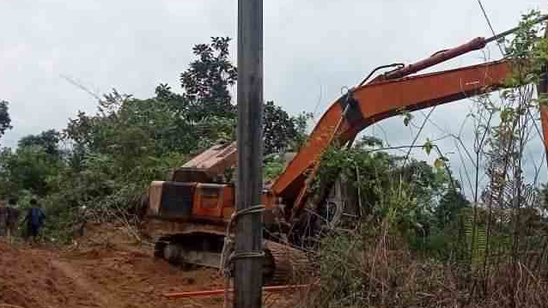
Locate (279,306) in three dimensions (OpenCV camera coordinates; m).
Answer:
(0.05, 1.37, 6.70)

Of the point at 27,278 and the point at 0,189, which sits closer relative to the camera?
the point at 27,278

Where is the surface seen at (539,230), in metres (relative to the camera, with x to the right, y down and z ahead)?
(1.67, 0.48, 4.60)

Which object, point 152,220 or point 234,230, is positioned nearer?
point 234,230

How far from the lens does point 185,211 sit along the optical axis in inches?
401

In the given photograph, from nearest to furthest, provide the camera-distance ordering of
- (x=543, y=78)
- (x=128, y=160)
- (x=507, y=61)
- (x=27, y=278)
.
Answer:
(x=507, y=61), (x=543, y=78), (x=27, y=278), (x=128, y=160)

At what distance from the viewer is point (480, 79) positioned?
24.9ft

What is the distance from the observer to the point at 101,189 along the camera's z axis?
54.7 ft

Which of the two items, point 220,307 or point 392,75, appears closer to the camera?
point 220,307

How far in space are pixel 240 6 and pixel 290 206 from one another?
4088 millimetres

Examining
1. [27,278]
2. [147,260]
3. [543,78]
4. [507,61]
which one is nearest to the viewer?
[507,61]

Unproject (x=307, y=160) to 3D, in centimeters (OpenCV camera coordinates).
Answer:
(42, 8, 922)

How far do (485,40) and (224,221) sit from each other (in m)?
4.12

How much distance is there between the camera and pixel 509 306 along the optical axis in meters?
4.55

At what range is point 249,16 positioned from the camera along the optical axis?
19.7ft

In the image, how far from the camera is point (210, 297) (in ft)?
25.3

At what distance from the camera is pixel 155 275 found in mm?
9646

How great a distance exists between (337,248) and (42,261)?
4973 mm

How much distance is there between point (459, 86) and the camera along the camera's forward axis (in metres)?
8.03

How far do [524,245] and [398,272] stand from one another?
3.11 feet

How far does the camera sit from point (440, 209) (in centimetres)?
596

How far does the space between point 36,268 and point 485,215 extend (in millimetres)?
5453

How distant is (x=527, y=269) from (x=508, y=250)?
1.15ft
